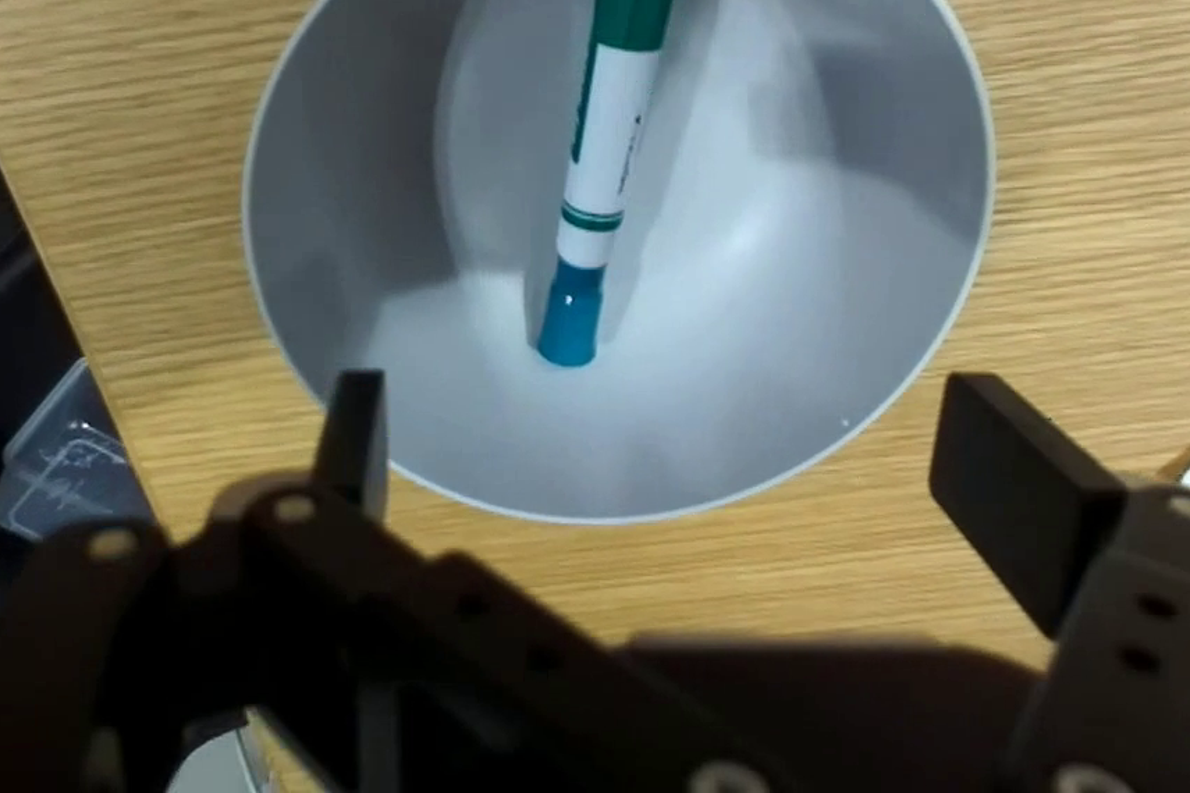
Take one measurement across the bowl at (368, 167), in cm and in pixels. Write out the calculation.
Actual span ≈ 16.8 cm
Edges: (245, 242), (991, 136)
Span in pixels = sqrt((991 - 245)^2 + (242 - 136)^2) = 753 px
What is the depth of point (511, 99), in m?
0.287
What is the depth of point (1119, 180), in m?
0.299
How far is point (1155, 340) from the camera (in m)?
0.328
